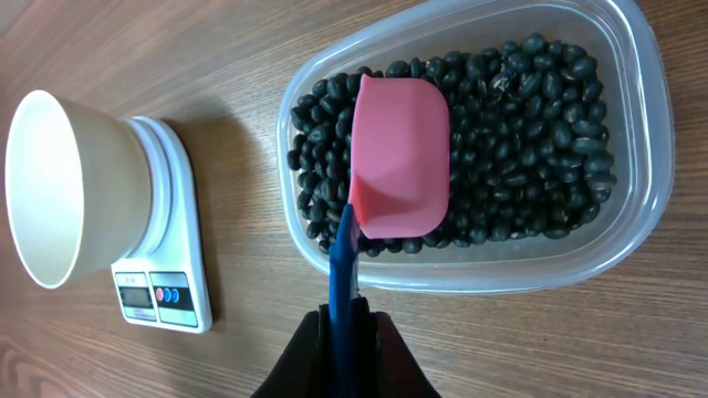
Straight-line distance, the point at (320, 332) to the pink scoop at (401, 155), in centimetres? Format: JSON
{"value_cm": 7.8}

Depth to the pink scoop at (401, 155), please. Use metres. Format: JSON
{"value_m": 0.137}

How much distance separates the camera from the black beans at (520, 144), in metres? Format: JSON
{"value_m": 0.166}

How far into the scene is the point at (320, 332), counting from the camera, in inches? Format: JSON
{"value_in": 3.1}

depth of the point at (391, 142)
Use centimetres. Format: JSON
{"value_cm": 13.8}

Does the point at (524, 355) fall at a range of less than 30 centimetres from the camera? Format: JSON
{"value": true}

